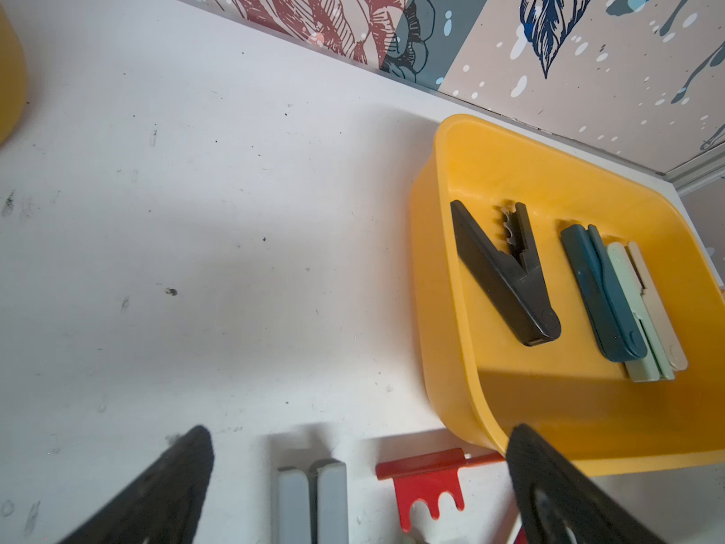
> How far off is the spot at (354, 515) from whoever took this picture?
18.5 centimeters, roughly.
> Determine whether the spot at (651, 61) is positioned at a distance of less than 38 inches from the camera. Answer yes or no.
Yes
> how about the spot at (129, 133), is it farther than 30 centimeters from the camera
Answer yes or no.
No
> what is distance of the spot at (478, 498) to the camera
About 22.0 centimeters from the camera.
